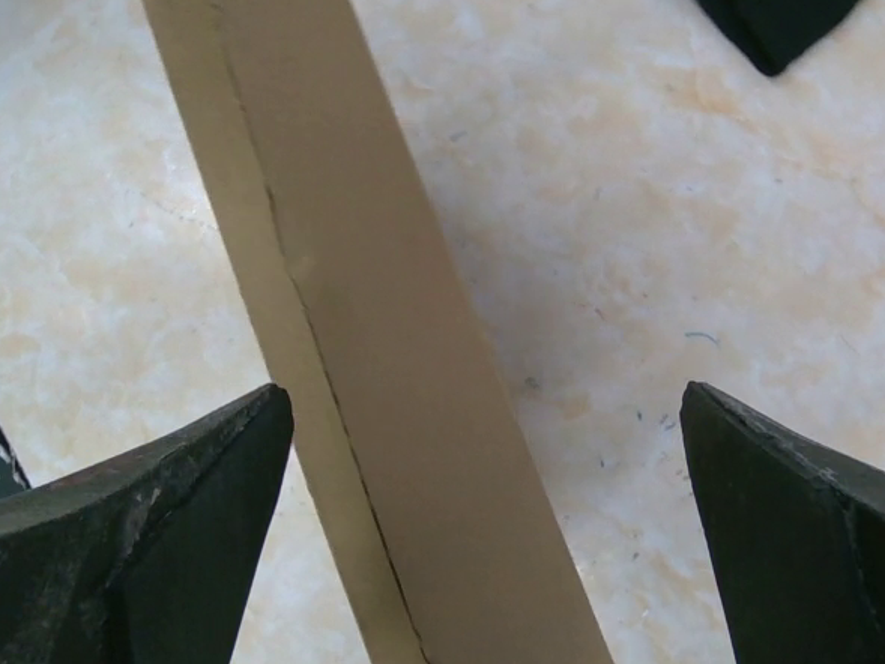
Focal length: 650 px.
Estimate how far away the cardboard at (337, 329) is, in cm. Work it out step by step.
Real size ~ 5.7 cm
Opposite edges: (266, 358), (458, 282)
Size in the image = sqrt((458 - 266)**2 + (358 - 282)**2) = 206 px
Depth = focal length * real size / size in the image = 650 * 5.7 / 206 = 18.0 cm
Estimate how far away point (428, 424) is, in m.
0.173
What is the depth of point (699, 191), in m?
0.391
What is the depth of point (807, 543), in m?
0.091
